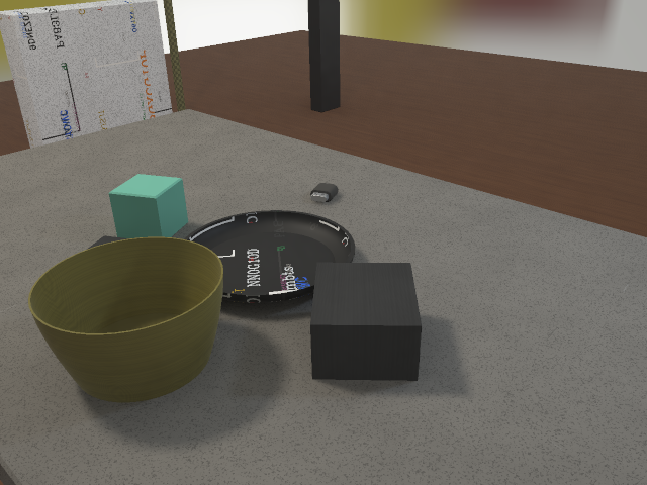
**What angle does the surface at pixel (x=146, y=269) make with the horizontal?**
~78°

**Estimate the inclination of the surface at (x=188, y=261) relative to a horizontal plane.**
~80°

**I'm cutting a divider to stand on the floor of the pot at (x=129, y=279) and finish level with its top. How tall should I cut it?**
~0.06 m

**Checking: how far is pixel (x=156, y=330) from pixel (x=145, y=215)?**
~0.23 m

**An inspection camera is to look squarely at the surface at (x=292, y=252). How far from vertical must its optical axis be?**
~0°

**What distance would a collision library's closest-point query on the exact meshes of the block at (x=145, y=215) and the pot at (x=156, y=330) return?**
~0.11 m

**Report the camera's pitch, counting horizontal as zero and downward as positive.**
~27°

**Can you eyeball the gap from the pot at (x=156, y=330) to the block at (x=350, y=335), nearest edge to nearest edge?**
~0.06 m

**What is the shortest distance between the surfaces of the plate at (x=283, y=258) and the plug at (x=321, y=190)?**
~0.06 m

